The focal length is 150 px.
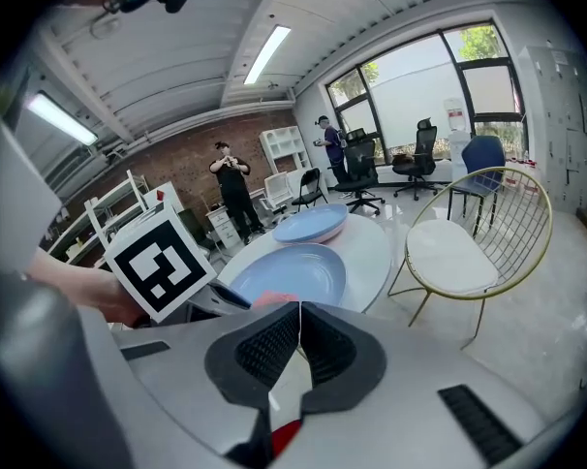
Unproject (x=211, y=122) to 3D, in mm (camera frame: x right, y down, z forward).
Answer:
(-1728, -2292, 2373)

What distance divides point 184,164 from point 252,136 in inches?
61.62

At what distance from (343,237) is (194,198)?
122.43 inches

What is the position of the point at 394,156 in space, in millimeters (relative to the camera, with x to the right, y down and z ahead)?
(1706, -1320, 1979)

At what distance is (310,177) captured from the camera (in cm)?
195.9

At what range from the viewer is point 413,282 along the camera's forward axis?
2.516ft

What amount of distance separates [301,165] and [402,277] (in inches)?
131.52

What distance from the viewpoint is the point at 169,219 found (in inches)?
3.82

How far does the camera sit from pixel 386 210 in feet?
5.52

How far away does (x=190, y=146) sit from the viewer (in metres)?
2.30

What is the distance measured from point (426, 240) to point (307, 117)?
3.84m

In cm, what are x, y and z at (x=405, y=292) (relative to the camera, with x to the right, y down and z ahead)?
(69.8, 37.1, 74.9)

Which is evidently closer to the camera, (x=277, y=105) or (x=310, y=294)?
(x=310, y=294)

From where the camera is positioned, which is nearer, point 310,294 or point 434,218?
point 310,294

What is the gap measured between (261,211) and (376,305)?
2.71m

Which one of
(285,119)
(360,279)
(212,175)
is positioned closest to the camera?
(360,279)

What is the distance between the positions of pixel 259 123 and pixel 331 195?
7.870ft

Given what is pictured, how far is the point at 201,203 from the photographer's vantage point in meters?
2.65

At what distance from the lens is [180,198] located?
2423 mm

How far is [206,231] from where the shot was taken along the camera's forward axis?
2808 mm

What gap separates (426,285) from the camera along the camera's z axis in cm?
32.5

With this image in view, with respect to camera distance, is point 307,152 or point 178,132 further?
point 307,152

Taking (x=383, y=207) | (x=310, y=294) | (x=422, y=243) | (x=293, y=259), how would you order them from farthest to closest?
(x=383, y=207) → (x=422, y=243) → (x=293, y=259) → (x=310, y=294)
